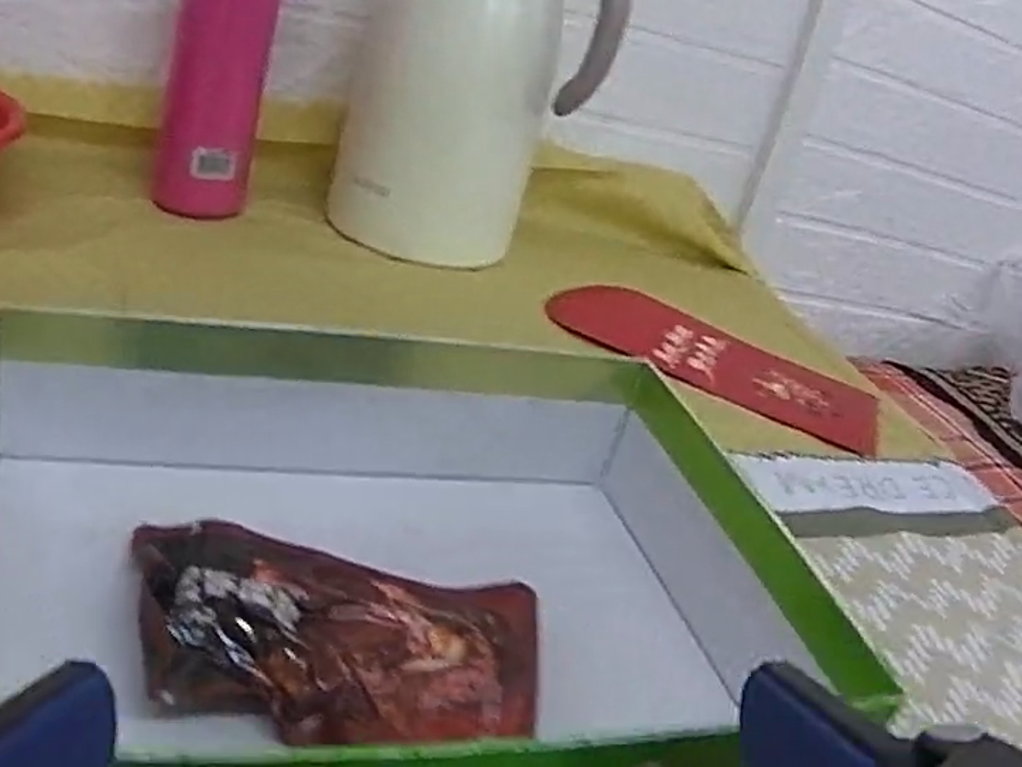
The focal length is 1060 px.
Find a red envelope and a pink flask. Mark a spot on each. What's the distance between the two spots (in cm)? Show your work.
Red envelope: at (722, 362), depth: about 65.8 cm
Pink flask: at (213, 65), depth: about 61.9 cm
Difference in the image plane: about 37.0 cm
Depth difference = 65.8 - 61.9 = 3.9 cm
Straight-line distance = sqrt(difference in the image plane^2 + depth difference^2) = sqrt(37.0^2 + 3.9^2) = 37.2 cm
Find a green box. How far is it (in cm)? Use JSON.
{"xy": [764, 524], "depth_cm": 37.6}
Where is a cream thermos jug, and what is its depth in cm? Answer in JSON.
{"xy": [467, 72], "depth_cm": 63.2}
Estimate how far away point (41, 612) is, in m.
0.33
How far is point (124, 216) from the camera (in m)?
0.64
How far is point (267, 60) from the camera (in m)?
0.64
